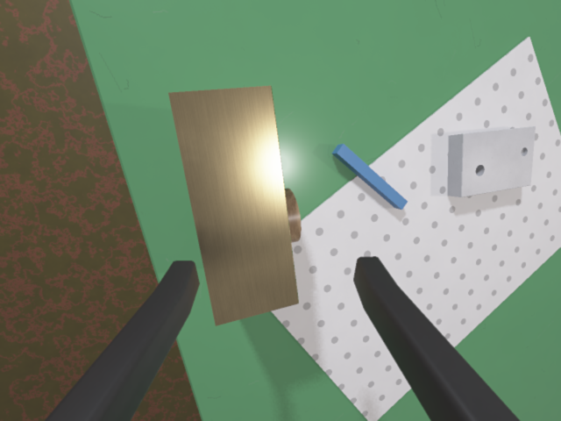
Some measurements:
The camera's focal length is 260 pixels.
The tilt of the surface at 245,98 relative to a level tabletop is 0°.
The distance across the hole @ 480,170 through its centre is 0.012 metres.
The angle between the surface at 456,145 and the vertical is 0°.
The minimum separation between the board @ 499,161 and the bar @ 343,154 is 0.059 metres.
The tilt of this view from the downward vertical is 18°.
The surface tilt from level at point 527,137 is 0°.
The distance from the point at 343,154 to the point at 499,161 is 0.176 metres.
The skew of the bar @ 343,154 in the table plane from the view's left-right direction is 37°.
